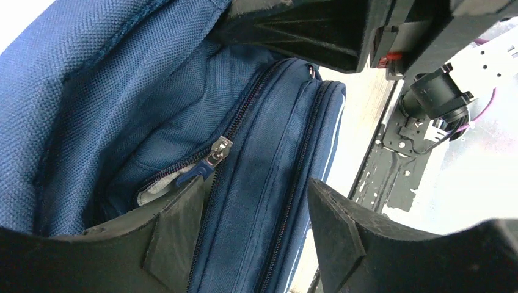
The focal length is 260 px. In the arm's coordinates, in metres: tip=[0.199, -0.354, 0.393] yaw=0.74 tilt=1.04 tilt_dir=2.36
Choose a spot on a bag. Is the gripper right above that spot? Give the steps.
Bag: at (149, 88)
Where the gripper would land: (253, 179)
Error right in the picture ≈ -0.035 m
Error up in the picture ≈ 0.032 m
Picture right, in the arm's axes = (cos(yaw), sin(yaw)) = (cos(0.74), sin(0.74)) = (0.738, 0.674)
Picture up, in the arm's axes = (-sin(yaw), cos(yaw)) = (-0.674, 0.738)
Move = error right × picture right + error up × picture up = -0.035 × (0.738, 0.674) + 0.032 × (-0.674, 0.738) = (-0.047, 0.000) m
New position = tip + move = (0.199, -0.354) + (-0.047, 0.000) = (0.152, -0.354) m
Length of the move = √((-0.047)² + 0.000²) = 0.047 m
Lined up (within 0.02 m)? 0.047 ≥ 0.02, so no
